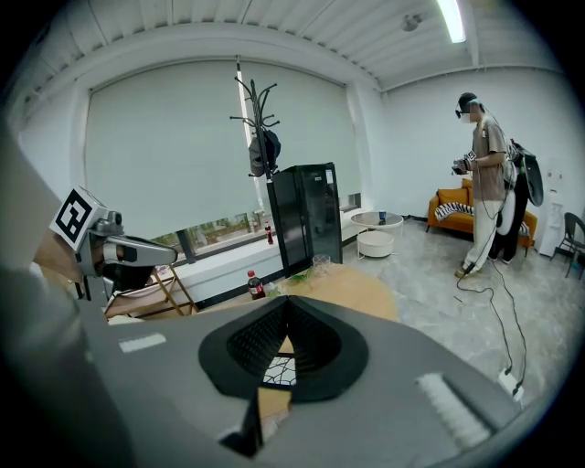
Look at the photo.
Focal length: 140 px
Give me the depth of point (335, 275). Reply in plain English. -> Somewhere near 656mm.
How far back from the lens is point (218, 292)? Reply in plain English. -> The depth is 1102mm.
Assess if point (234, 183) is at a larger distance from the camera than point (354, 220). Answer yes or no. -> No
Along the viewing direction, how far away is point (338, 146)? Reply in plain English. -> I'd estimate 1663mm.
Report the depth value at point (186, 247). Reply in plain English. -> 1122mm.
